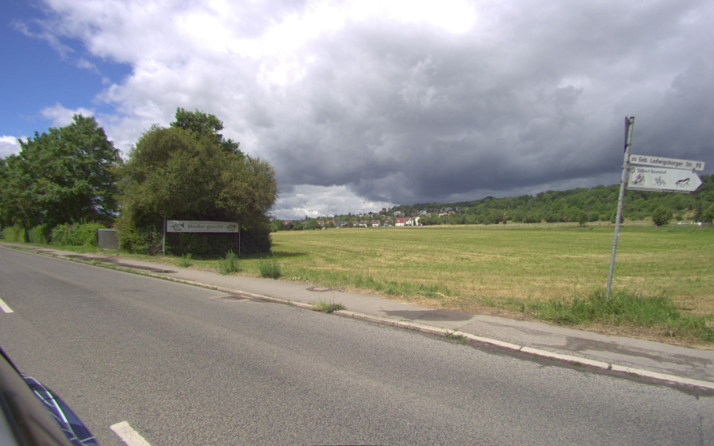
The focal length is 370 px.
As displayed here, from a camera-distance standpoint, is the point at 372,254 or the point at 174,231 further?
the point at 372,254

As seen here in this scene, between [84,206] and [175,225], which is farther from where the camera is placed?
[84,206]

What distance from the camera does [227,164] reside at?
25140 millimetres

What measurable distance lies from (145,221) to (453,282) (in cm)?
2202

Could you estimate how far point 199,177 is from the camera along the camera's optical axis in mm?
22807

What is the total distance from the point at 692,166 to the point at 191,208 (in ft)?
73.6

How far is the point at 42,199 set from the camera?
37434mm

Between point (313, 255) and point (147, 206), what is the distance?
13.0 meters

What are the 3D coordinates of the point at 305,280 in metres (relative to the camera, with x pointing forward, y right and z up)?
(11.07, -1.37, -1.69)

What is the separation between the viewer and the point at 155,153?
22.3 m

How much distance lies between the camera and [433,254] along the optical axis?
28593mm

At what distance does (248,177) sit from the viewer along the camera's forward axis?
25534 millimetres

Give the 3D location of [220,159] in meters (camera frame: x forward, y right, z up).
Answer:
(24.95, -8.83, 4.08)

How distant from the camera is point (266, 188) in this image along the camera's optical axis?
86.2ft

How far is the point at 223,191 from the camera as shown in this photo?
75.8 ft

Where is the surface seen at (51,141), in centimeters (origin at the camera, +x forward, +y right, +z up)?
(4158, -3367, 878)

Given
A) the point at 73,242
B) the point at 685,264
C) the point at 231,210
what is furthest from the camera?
the point at 73,242

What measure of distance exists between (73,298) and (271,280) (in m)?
5.01

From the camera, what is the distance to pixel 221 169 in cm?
2434

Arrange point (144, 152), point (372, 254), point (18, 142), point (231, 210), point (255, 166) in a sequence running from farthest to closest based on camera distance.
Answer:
1. point (18, 142)
2. point (372, 254)
3. point (255, 166)
4. point (231, 210)
5. point (144, 152)

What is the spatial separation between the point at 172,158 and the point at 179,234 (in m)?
4.64

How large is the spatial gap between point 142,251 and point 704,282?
26.1m

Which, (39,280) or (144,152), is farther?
(144,152)
